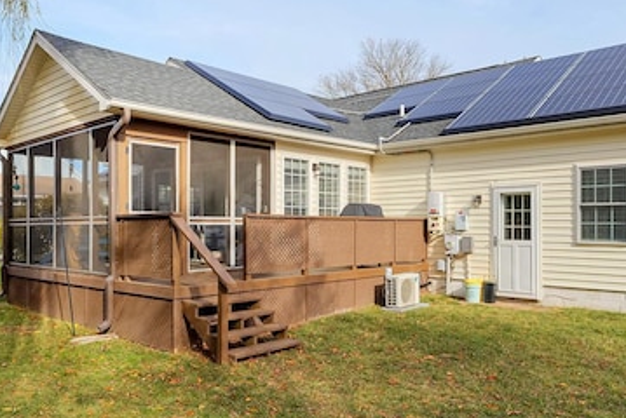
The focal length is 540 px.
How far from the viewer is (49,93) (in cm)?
906

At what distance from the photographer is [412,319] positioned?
331 inches

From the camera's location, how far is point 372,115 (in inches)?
521

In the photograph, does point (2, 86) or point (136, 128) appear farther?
point (136, 128)

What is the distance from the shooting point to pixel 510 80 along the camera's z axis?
11303 mm

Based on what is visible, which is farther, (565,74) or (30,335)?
(565,74)

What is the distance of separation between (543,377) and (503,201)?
15.4 ft

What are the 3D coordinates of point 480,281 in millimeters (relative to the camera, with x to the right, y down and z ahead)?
(3067, 1299, 9904)

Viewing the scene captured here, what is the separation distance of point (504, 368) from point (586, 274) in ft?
12.6

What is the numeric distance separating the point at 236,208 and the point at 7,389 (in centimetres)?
452

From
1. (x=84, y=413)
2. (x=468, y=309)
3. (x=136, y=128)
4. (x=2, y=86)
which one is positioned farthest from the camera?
(x=468, y=309)

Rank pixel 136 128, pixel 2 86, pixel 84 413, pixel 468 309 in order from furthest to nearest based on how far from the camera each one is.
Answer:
pixel 468 309, pixel 136 128, pixel 84 413, pixel 2 86

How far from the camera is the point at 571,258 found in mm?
9104

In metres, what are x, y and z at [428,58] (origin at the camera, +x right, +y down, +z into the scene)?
(7.00, -9.19, 31.96)

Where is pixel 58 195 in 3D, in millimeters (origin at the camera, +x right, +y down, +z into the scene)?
(-4334, -245, 9230)

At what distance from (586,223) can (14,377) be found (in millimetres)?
8434

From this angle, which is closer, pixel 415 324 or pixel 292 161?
pixel 415 324

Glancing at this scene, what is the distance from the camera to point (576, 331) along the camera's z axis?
7.51m

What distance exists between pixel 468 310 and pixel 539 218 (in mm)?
2108

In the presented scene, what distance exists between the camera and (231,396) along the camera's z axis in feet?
17.3

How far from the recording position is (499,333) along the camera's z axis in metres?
7.48

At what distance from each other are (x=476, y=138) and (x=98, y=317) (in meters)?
7.04

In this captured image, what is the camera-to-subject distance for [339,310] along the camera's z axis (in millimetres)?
8712
